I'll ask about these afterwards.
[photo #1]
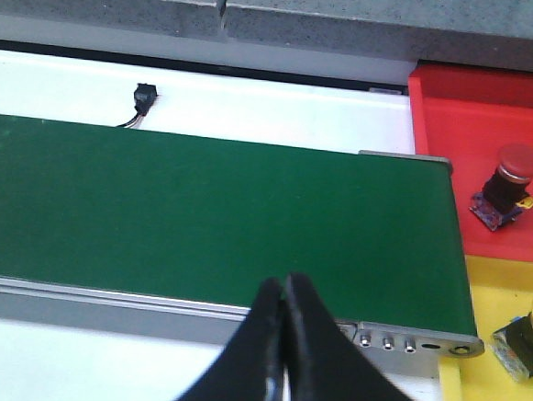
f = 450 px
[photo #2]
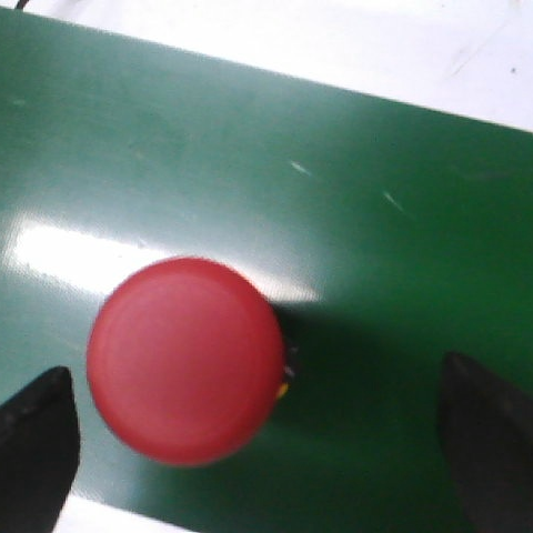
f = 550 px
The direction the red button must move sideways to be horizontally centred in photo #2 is right.
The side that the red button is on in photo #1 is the right.
